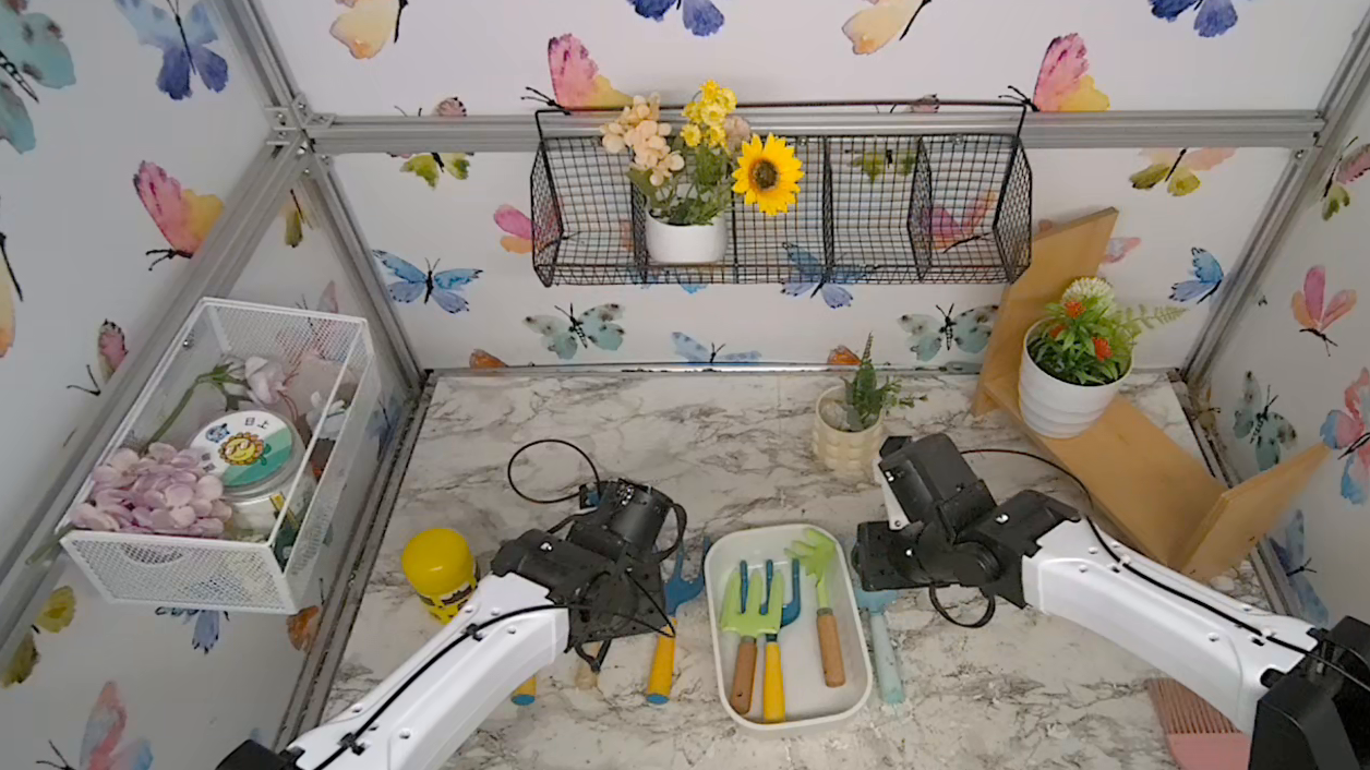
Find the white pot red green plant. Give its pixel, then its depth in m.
(1076, 355), 0.945 m
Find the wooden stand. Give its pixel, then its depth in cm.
(1139, 469), 103.7 cm
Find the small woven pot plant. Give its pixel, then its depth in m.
(848, 419), 1.044 m
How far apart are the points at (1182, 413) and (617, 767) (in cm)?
91.0
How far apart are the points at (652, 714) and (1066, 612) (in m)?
0.50
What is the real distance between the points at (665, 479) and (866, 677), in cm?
40.0
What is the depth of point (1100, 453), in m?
1.05
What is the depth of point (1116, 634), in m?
0.55
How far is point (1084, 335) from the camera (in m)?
0.94
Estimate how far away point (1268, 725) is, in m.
0.45
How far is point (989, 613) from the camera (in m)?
0.71
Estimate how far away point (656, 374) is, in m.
1.27
